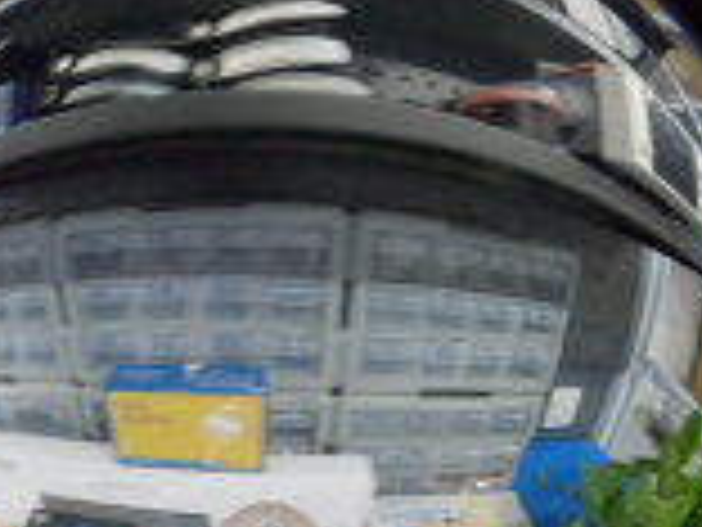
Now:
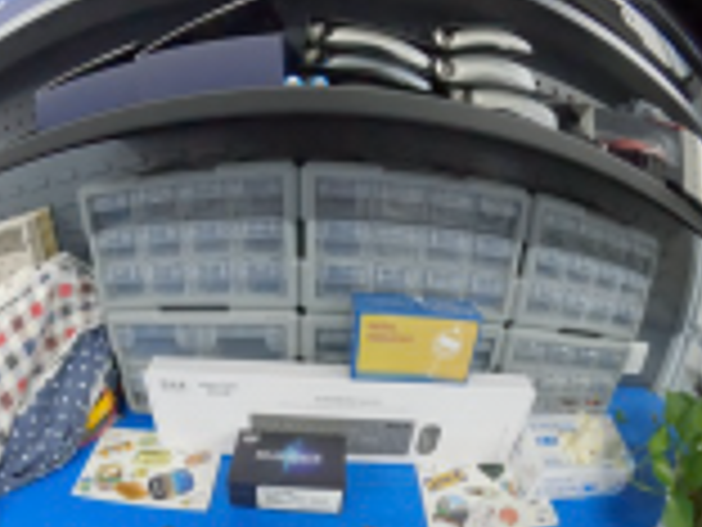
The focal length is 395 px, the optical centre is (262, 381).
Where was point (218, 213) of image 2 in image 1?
out of view
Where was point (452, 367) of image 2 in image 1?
[237, 452]
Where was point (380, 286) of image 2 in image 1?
[153, 353]
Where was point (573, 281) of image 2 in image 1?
[436, 326]
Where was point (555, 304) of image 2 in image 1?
[409, 359]
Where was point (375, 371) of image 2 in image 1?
[141, 456]
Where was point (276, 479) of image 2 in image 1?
out of view
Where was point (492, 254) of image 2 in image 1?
[296, 302]
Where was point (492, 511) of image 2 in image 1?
out of view
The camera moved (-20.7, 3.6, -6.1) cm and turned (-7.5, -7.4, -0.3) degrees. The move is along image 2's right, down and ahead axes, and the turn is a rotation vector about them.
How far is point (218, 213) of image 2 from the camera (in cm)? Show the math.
Same point in image 1: out of view, so can't triangulate
Depth by eye ≈ 44.6 cm
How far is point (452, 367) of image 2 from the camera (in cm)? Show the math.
Same point in image 1: (237, 452)
Lens distortion: too large to triangulate
Depth by eye ≈ 44.1 cm
